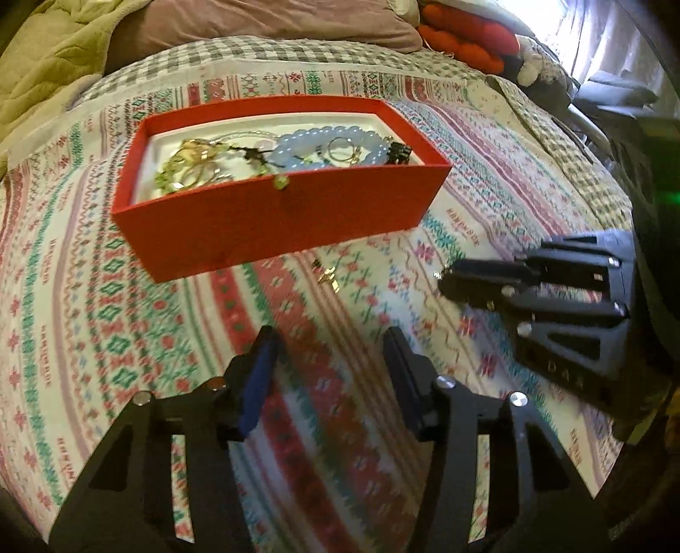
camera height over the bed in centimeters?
12.2cm
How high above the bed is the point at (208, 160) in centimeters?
3.9cm
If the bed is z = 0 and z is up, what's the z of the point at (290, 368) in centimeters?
0.0cm
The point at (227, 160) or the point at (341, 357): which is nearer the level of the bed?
the point at (341, 357)
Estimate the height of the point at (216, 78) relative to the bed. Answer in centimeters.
2.0cm
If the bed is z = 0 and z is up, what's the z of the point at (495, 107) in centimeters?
3.0cm
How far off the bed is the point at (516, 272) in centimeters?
4.0cm
